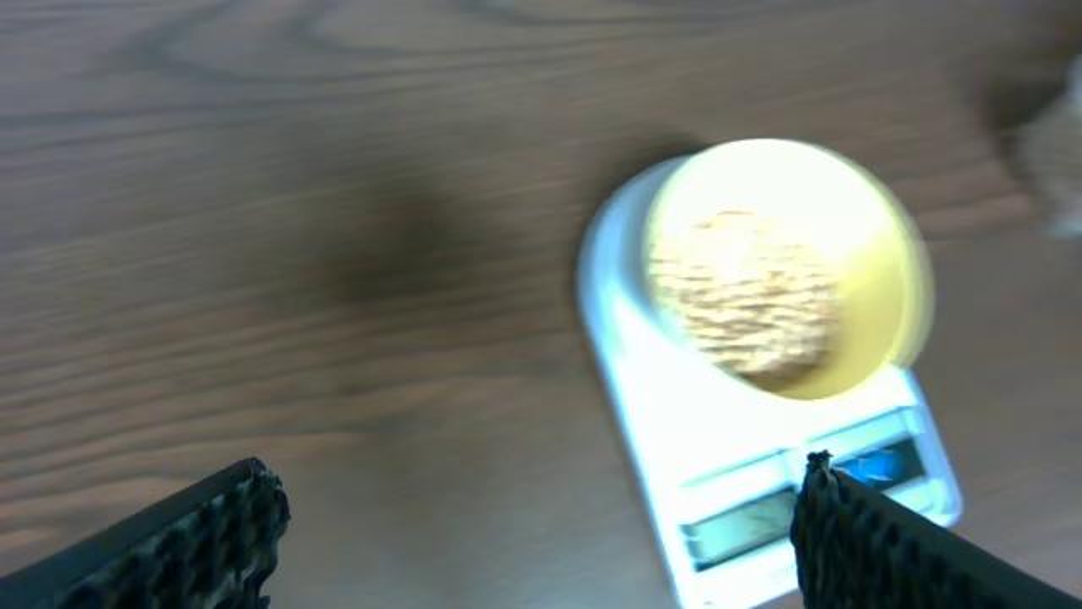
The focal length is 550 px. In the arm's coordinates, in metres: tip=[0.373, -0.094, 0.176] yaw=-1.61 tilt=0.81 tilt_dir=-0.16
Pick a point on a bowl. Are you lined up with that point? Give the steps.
Bowl: pixel (879, 295)
Where the gripper would land if lowered straight down: (496, 501)
Error right in the picture ≈ 0.171 m
Error up in the picture ≈ 0.091 m
Picture right, in the arm's axes = (cos(yaw), sin(yaw)) = (cos(-1.61), sin(-1.61)) = (-0.039, -0.999)
Picture up, in the arm's axes = (-sin(yaw), cos(yaw)) = (0.999, -0.039)
Move = error right × picture right + error up × picture up = 0.171 × (-0.039, -0.999) + 0.091 × (0.999, -0.039) = (0.084, -0.174) m
New position = tip + move = (0.373, -0.094) + (0.084, -0.174) = (0.457, -0.268) m
Distance to move = √(0.084² + (-0.174)²) = 0.193 m
Lined up (within 0.02 m)? 0.193 ≥ 0.02, so no
